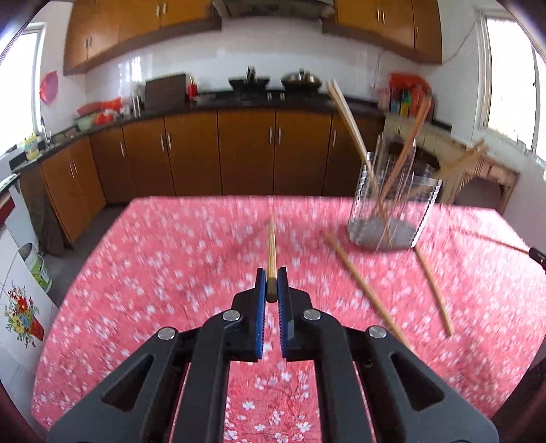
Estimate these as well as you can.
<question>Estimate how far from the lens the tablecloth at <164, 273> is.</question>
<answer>0.26 m</answer>
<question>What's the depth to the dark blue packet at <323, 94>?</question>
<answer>no dark blue packet in this image</answer>
